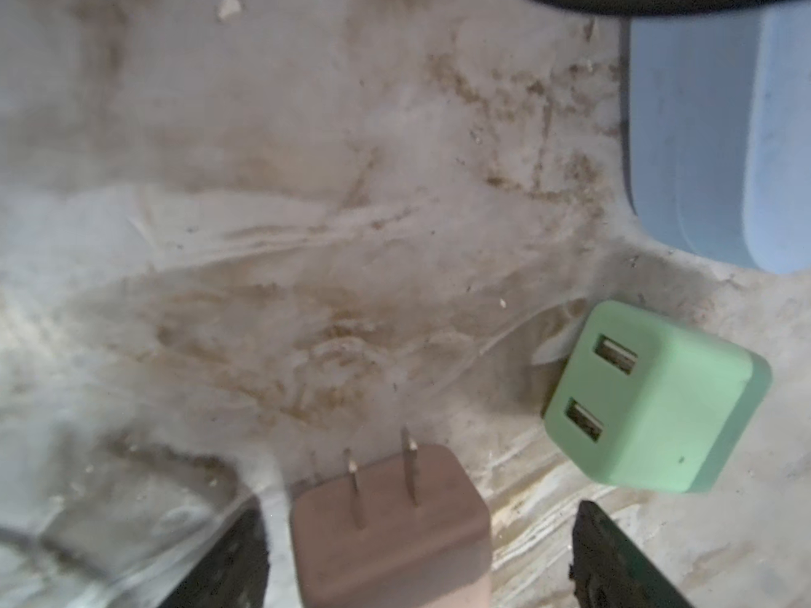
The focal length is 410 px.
**Which direction, right or left, gets the pale pink cube-shaped wall charger near x=387, y=556 over to the mint green two-port charger near x=655, y=403?**
right

**Direction in the image for moving the pale pink cube-shaped wall charger near x=387, y=556 to the mint green two-port charger near x=655, y=403? Answer up or down.**
up

